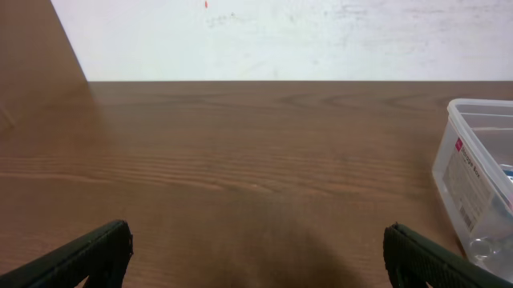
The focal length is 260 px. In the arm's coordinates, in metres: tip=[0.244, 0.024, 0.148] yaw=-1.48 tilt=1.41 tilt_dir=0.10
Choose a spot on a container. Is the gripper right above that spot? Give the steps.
Container: pixel (473, 166)
Going straight down, the gripper lands: below the image
Gap right in the image ≈ 0.186 m
Gap up in the image ≈ 0.115 m
Image right, in the arm's axes = (cos(yaw), sin(yaw)) = (cos(-1.48), sin(-1.48)) = (0.091, -0.996)
Image up, in the arm's axes = (-sin(yaw), cos(yaw)) = (0.996, 0.091)
Move = gap right × image right + gap up × image up = 0.186 × (0.091, -0.996) + 0.115 × (0.996, 0.091) = (0.131, -0.175) m
New position = tip + move = (0.244, 0.024) + (0.131, -0.175) = (0.375, -0.151) m
Distance to move = √(0.131² + (-0.175)²) = 0.219 m
Lined up (within 0.02 m)? 0.219 ≥ 0.02, so no
